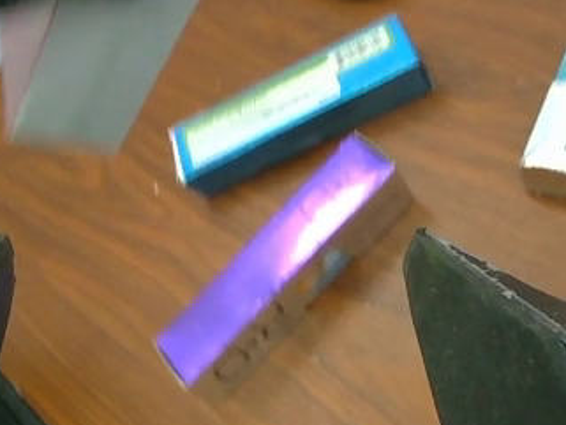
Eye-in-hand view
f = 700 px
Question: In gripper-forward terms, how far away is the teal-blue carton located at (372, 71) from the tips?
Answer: 26.9 cm

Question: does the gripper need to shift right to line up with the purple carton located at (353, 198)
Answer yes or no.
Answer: Yes

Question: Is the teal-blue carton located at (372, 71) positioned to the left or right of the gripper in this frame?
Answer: Right

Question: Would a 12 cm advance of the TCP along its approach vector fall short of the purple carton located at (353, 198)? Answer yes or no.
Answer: Yes

